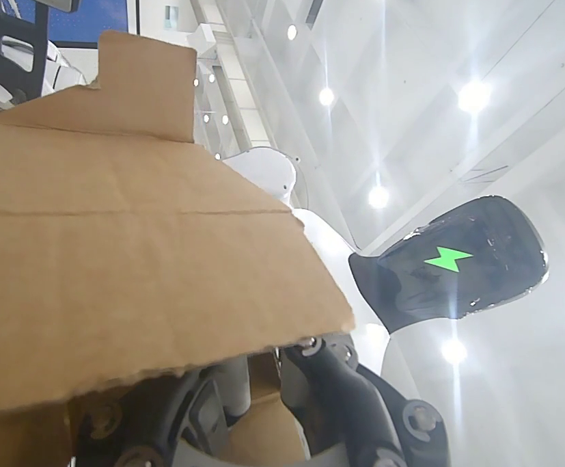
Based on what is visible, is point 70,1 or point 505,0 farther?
point 505,0

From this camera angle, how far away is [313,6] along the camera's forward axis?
5.289 meters

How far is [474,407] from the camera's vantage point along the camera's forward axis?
3.695 m

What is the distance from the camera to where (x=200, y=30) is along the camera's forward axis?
20.278 feet

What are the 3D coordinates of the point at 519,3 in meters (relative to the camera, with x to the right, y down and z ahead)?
(2.390, -2.315, 3.339)

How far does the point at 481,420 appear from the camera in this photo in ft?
11.871

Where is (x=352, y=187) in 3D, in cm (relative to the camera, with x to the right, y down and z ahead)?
(106.9, -70.0, 515.1)

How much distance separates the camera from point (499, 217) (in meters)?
0.465

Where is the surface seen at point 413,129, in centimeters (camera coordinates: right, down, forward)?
(170.0, -134.5, 438.4)

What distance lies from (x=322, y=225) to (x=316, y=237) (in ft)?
0.151

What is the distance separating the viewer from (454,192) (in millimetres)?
4053

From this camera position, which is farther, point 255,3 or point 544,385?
point 255,3

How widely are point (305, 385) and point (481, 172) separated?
4.461 m

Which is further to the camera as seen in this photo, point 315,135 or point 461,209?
point 315,135

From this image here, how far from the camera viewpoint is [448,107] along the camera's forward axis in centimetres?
404.9

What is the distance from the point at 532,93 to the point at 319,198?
293.9 centimetres

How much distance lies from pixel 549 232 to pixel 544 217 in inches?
6.37

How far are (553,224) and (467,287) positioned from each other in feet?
11.907

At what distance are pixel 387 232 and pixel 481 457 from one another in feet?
9.559

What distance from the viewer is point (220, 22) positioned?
21.352 feet

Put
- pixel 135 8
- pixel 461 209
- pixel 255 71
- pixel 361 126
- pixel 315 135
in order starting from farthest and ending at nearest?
1. pixel 255 71
2. pixel 315 135
3. pixel 361 126
4. pixel 135 8
5. pixel 461 209

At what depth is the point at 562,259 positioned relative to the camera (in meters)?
3.103

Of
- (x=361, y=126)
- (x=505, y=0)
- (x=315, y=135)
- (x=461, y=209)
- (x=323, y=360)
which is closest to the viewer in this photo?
(x=323, y=360)
